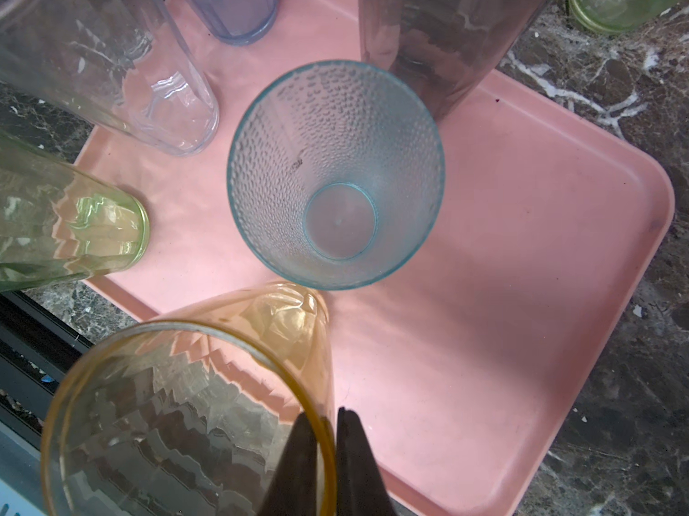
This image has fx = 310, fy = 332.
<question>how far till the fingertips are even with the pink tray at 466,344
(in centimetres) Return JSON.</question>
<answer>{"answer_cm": 10.3}</answer>
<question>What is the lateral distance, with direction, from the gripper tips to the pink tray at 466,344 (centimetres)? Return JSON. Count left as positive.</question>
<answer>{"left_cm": -10.2}</answer>
